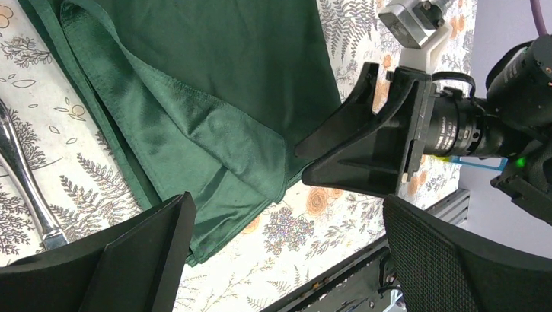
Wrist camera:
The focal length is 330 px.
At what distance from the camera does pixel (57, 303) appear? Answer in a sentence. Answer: The estimated depth of pixel (57, 303) from the camera is 6.5 cm.
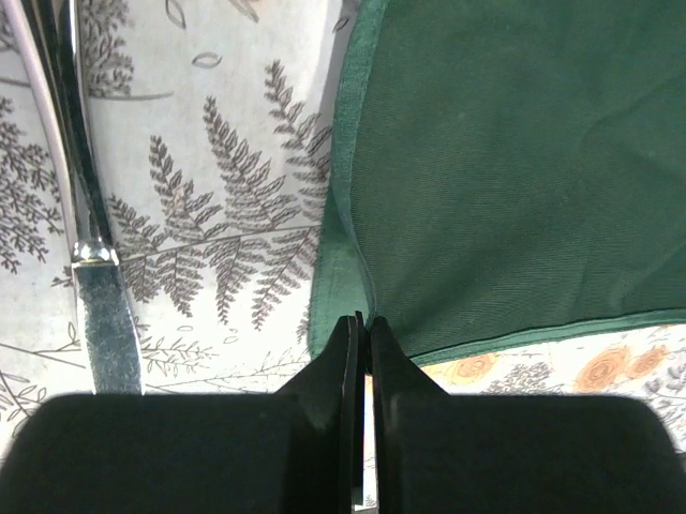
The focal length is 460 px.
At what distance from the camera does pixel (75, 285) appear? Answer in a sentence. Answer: The estimated depth of pixel (75, 285) from the camera is 13.8 cm.
